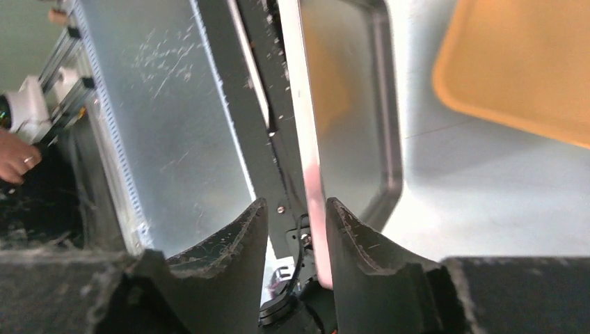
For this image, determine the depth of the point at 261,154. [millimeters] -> 430 millimeters
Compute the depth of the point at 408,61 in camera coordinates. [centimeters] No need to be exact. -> 31 centimeters
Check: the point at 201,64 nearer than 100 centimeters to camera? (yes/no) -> yes
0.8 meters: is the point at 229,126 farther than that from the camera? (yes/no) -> no
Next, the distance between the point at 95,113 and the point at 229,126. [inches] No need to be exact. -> 18 inches
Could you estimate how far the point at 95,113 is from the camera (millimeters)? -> 706 millimeters
